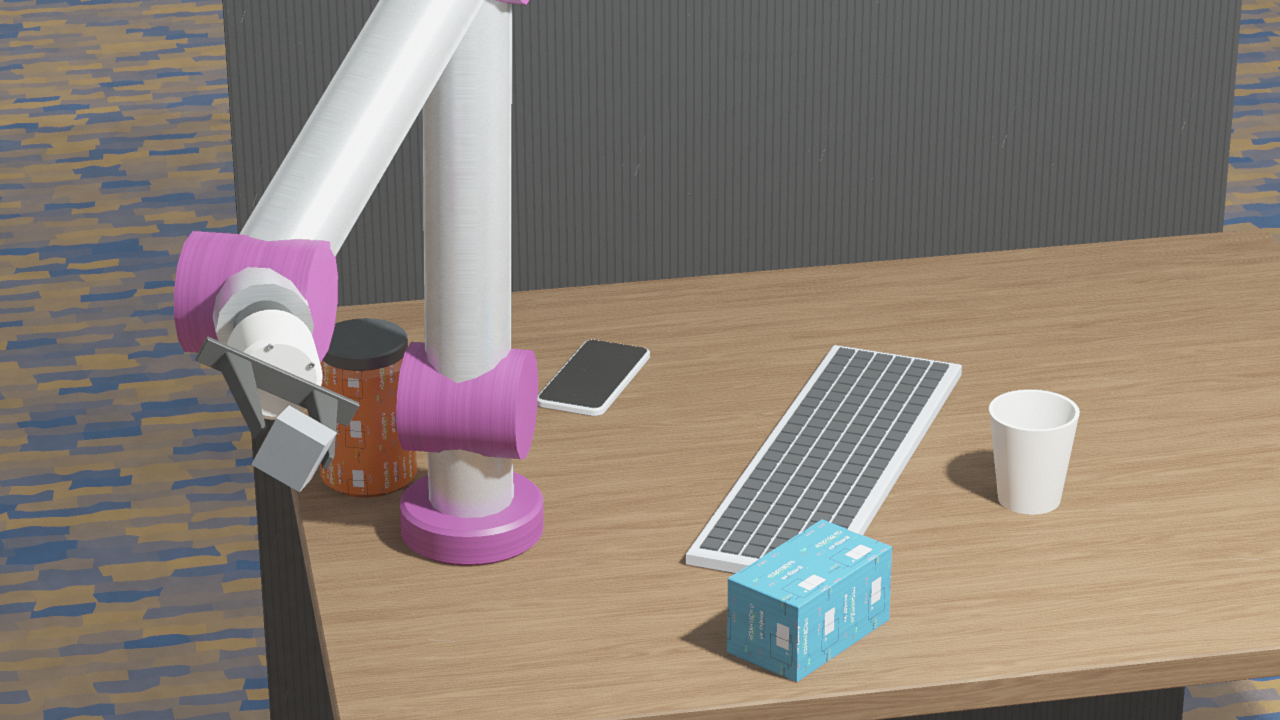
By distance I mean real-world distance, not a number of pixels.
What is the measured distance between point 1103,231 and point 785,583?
107.2 cm

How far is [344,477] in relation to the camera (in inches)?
113.24

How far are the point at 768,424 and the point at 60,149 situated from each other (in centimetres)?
281.4

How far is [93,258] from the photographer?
5.14m

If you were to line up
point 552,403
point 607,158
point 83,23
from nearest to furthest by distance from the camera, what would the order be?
point 552,403 < point 607,158 < point 83,23

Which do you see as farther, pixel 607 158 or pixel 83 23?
pixel 83 23

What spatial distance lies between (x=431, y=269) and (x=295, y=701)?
3.425ft

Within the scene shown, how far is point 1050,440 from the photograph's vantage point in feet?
9.22

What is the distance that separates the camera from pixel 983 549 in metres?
2.80

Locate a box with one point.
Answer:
(808, 600)

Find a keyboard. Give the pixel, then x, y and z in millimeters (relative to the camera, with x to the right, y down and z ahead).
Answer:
(828, 454), at (173, 87, 2927)

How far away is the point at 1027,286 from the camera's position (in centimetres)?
328.3

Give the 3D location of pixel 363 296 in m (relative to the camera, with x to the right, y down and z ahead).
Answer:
(-0.296, -0.068, 3.413)

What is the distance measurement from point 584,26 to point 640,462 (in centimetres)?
58.5

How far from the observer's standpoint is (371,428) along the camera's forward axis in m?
2.85

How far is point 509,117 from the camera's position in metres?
2.68

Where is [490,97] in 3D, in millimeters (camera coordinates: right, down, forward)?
(-124, -218, 2647)

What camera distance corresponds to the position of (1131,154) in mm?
3510

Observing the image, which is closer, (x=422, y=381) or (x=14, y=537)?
(x=422, y=381)
